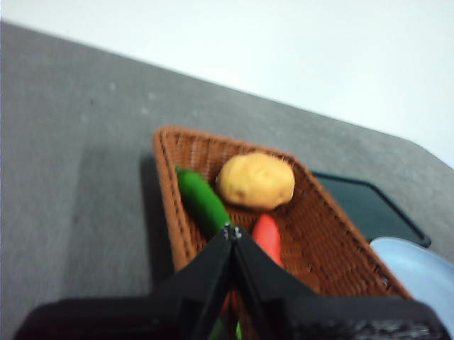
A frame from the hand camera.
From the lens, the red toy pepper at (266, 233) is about thirty-one centimetres away.
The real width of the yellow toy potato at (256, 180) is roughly eight centimetres.
